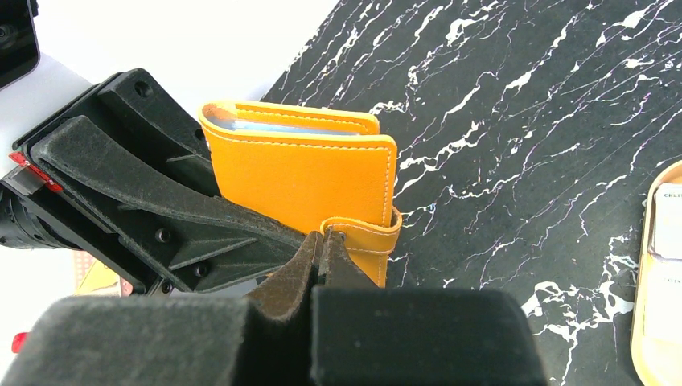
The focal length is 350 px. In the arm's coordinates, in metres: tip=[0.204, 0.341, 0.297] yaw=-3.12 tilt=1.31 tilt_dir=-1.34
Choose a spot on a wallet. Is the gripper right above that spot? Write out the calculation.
Wallet: pixel (304, 158)
Going straight down, the gripper lands at: (498, 289)
Offset right in the image ≈ 0.015 m, ignoring height (the point only appears left of the landing spot because of the viewpoint)
Offset up in the image ≈ 0.022 m
Image right, in the arm's axes = (cos(yaw), sin(yaw)) = (cos(-3.12), sin(-3.12)) = (-1.000, -0.022)
Image up, in the arm's axes = (-sin(yaw), cos(yaw)) = (0.022, -1.000)
Move = offset right * image right + offset up * image up = 0.015 * (-1.000, -0.022) + 0.022 * (0.022, -1.000) = (-0.015, -0.022) m
Goal = tip + move = (0.204, 0.341) + (-0.015, -0.022) = (0.189, 0.319) m
Distance to move = sqrt((-0.015)^2 + (-0.022)^2) = 0.027 m
Lined up (within 0.02 m)? 0.027 >= 0.02, so no
